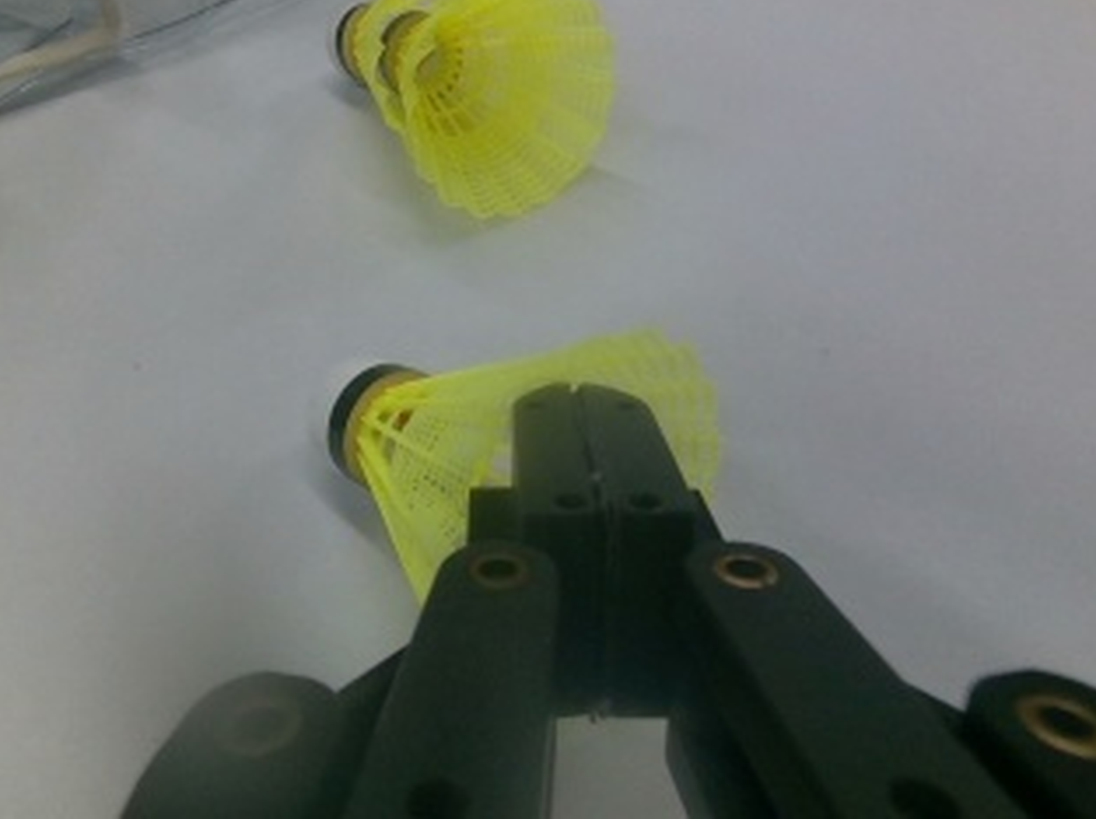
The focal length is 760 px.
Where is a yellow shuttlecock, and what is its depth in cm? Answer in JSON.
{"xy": [474, 54], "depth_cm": 23.7}
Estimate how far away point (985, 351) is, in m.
0.18
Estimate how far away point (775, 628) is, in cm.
6.5
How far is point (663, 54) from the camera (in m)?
0.28
